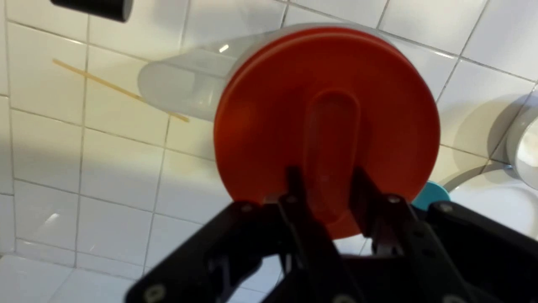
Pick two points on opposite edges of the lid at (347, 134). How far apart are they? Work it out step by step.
Real size ~ 11.5 cm
Edge pixels: (226, 87), (432, 167)
Apparent size = sqrt((432 - 226)**2 + (167 - 87)**2) = 221 px
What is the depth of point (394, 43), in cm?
37.4
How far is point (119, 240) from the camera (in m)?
0.493
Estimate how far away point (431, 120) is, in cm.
15.2
